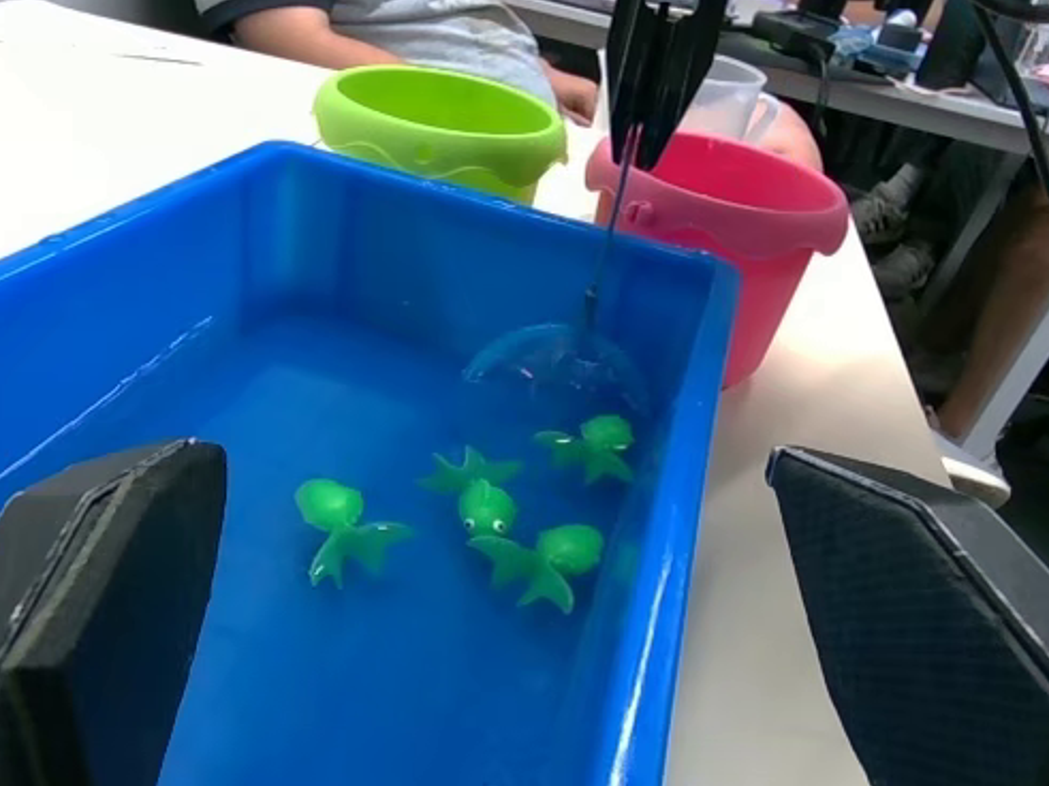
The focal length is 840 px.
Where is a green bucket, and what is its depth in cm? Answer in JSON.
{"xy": [456, 142], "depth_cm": 34.6}
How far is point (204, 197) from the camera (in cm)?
29.2
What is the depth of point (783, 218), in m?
0.321
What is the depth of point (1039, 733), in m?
0.057
